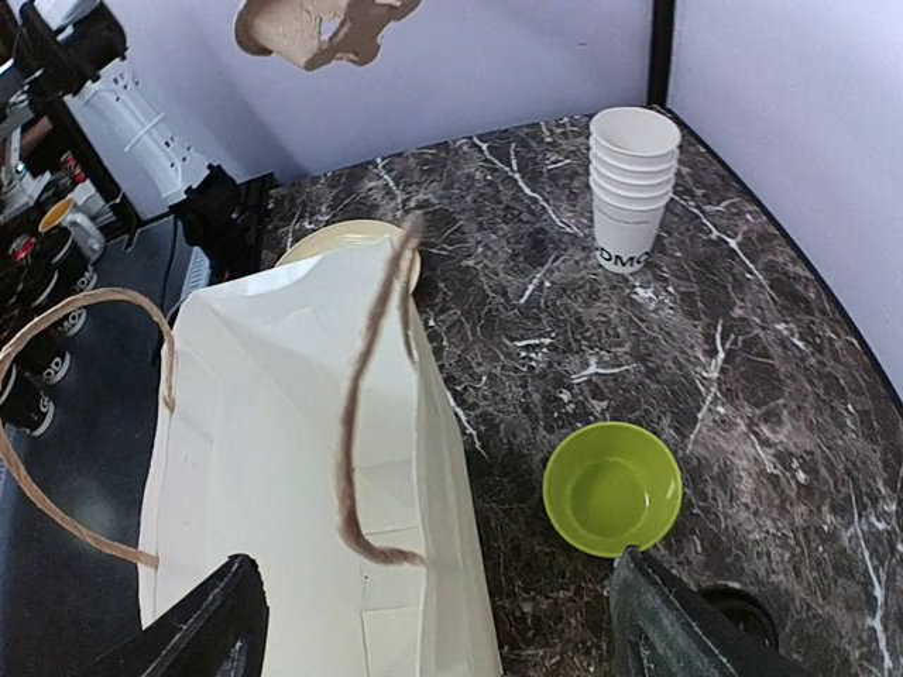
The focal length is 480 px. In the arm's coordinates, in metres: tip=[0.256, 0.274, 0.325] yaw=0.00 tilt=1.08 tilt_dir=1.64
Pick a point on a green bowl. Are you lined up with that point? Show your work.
Green bowl: pixel (613, 488)
Spot straight below the gripper: (492, 627)
Error right in the picture ≈ 0.110 m
Error up in the picture ≈ 0.109 m
Picture right, in the arm's axes = (cos(yaw), sin(yaw)) = (cos(0.00), sin(0.00)) = (1.000, 0.000)
Picture up, in the arm's axes = (-sin(yaw), cos(yaw)) = (0.000, 1.000)
Move = error right × picture right + error up × picture up = 0.110 × (1.000, 0.000) + 0.109 × (0.000, 1.000) = (0.110, 0.109) m
New position = tip + move = (0.256, 0.274) + (0.110, 0.109) = (0.366, 0.383) m
Distance to move = √(0.110² + 0.109²) = 0.155 m
Lined up (within 0.02 m)? 0.155 ≥ 0.02, so no
